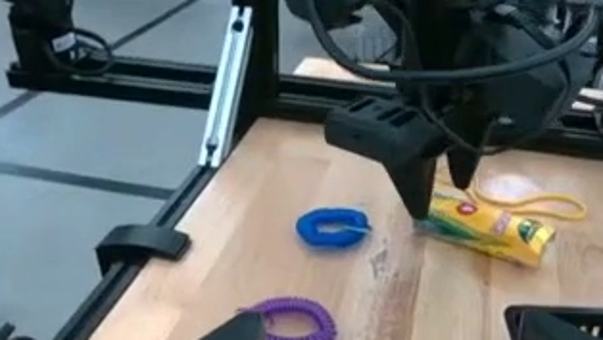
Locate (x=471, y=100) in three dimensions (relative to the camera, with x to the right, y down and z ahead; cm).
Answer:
(10.1, -4.0, 37.0)

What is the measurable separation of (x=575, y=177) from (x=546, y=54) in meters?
0.246

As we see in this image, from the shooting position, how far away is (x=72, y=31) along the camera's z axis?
695 millimetres

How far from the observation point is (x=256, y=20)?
59.1 centimetres

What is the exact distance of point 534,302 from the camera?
0.393m

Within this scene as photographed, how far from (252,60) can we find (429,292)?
30.3cm

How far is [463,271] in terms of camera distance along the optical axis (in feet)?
1.382

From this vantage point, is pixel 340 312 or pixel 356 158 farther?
pixel 356 158

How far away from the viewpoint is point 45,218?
1.984 meters

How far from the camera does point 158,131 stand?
8.316 feet

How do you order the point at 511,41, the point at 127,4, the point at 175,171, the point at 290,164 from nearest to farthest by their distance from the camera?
the point at 511,41 < the point at 290,164 < the point at 175,171 < the point at 127,4

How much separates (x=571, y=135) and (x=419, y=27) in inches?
10.88

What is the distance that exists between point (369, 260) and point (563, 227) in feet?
0.527

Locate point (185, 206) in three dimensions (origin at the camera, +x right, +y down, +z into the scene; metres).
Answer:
(-0.090, 0.030, 0.492)

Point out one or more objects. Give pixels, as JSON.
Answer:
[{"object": "purple coiled ring", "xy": [296, 327]}]

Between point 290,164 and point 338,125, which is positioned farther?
point 290,164

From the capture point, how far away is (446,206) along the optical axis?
1.491 feet

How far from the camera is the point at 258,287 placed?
406 mm
